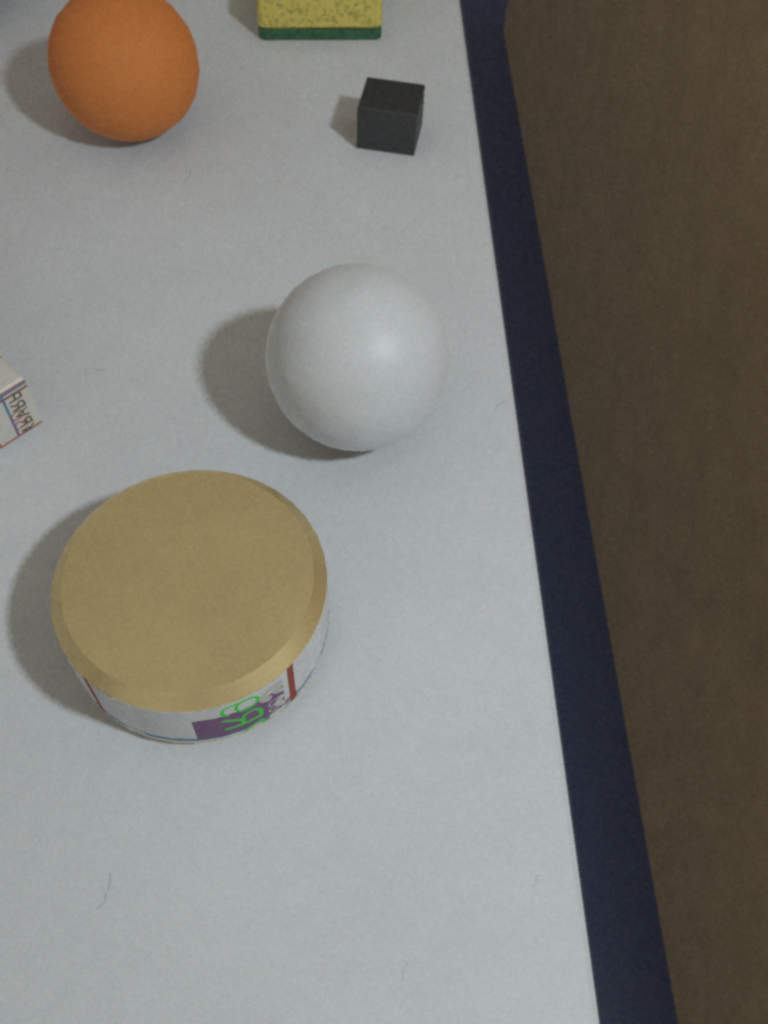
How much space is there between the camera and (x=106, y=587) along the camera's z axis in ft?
0.966

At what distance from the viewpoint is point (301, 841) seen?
290mm

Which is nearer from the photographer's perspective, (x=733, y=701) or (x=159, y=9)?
(x=159, y=9)

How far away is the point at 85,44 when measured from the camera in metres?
0.414

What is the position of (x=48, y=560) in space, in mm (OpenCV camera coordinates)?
(-117, 17, 339)

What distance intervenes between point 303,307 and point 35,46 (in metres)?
0.293

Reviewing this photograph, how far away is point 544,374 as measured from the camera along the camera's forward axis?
1.478 meters

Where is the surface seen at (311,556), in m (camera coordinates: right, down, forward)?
(-0.023, 0.014, 0.303)

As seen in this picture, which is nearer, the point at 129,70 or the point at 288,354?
the point at 288,354

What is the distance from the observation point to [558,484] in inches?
53.84

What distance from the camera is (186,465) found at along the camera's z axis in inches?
14.28

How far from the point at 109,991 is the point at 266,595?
0.117 meters

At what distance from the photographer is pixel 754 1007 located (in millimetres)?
815

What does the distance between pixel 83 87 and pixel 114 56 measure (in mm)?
20

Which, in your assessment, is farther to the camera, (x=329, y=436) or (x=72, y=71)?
(x=72, y=71)

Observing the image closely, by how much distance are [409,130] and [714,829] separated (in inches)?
28.09

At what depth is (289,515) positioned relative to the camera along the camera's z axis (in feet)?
1.019
